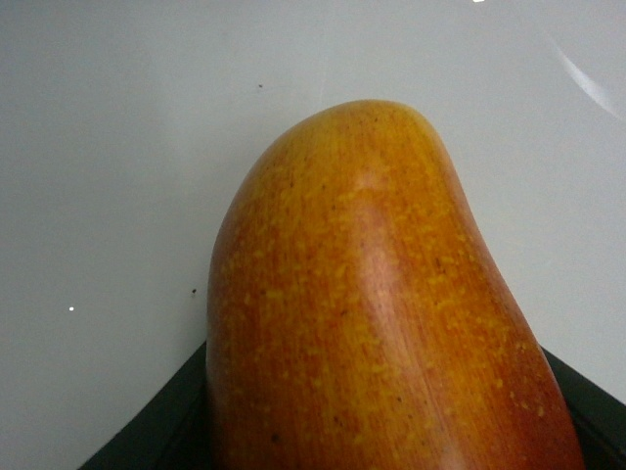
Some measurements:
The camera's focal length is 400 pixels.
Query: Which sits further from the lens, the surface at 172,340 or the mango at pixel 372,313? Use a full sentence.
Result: Of the mango at pixel 372,313 and the surface at 172,340, the more remote from the camera is the surface at 172,340.
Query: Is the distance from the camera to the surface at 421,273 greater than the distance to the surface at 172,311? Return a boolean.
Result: False
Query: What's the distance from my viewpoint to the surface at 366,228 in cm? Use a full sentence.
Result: The camera sees the surface at 366,228 at a depth of 6.0 centimeters.
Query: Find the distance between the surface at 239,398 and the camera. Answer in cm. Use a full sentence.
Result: The camera is separated from the surface at 239,398 by 6.0 centimeters.
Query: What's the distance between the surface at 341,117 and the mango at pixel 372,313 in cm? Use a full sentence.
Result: Taking depth into account, the surface at 341,117 and the mango at pixel 372,313 are 3.8 centimeters apart.
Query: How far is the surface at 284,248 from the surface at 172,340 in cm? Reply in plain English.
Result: Straight-line distance, the surface at 284,248 to the surface at 172,340: 5.8 centimeters.
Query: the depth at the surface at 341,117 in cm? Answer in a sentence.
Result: The distance from the camera to the surface at 341,117 comes out to 7.3 centimeters.
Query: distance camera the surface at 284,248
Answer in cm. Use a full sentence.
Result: The z-distance from the camera to the surface at 284,248 is 6.1 centimeters.
